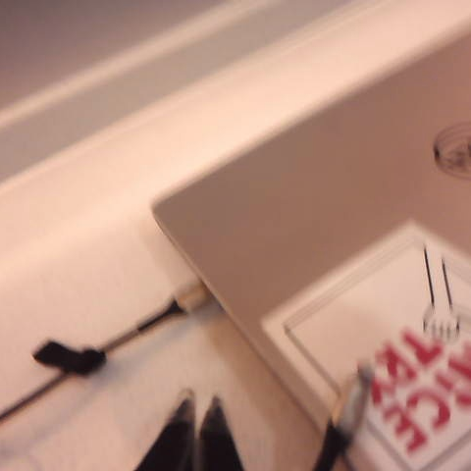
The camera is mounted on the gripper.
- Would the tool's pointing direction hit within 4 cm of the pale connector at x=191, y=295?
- No
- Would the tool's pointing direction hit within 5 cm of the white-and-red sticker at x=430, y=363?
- No
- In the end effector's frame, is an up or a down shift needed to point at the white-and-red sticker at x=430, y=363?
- Down
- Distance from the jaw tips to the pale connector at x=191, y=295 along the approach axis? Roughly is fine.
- Approx. 5 in
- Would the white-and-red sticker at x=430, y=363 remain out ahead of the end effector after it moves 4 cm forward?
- Yes
